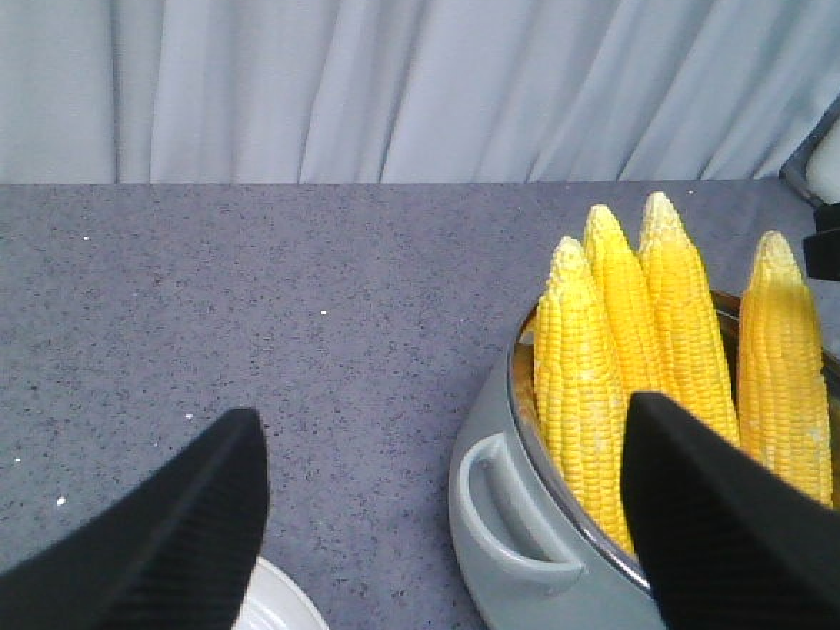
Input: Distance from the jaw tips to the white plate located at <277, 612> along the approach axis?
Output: 16.9 cm.
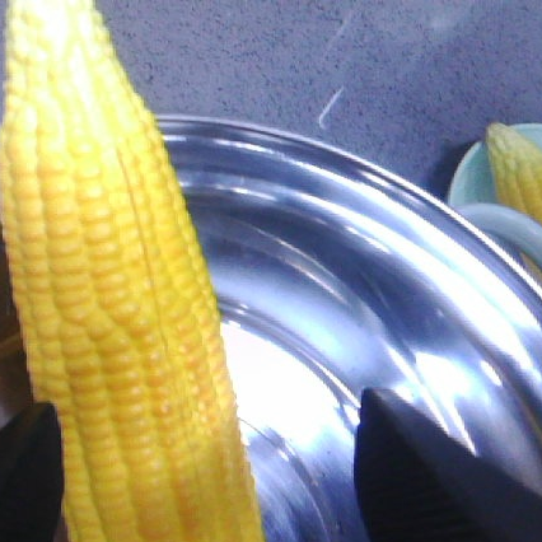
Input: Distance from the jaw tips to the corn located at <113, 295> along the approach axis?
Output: 1.6 cm.
